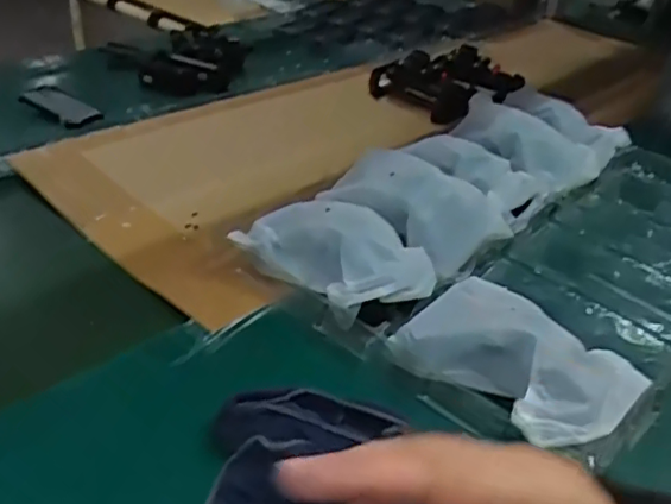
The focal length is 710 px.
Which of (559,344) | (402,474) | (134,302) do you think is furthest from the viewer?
(134,302)

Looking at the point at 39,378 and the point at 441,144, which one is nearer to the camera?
the point at 39,378

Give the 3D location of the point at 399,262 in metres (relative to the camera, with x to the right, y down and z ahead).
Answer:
(0.050, 0.008, 0.554)

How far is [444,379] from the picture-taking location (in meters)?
0.52

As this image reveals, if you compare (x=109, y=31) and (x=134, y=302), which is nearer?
(x=134, y=302)

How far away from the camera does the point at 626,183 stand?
2.778 feet

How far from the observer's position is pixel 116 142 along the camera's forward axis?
801 millimetres

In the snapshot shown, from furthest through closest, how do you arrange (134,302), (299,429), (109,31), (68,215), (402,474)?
(109,31) > (68,215) > (134,302) > (299,429) > (402,474)

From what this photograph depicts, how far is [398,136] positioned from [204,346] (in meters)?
0.55

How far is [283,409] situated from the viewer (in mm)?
461

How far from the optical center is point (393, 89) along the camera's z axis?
3.242 feet

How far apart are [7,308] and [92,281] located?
0.226 feet

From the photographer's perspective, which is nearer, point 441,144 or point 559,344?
point 559,344

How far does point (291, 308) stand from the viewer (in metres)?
0.58

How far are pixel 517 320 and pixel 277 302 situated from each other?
200 millimetres

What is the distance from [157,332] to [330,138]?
0.35 meters

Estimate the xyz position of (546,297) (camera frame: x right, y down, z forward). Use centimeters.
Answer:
(18.7, 4.0, 62.9)

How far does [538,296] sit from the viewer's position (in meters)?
0.63

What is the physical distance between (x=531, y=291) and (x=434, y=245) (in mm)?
107

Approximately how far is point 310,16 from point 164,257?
0.78m

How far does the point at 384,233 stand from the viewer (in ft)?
1.88

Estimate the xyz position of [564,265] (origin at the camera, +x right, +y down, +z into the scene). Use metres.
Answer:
(0.214, 0.013, 0.663)

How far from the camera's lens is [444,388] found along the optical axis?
20.34 inches
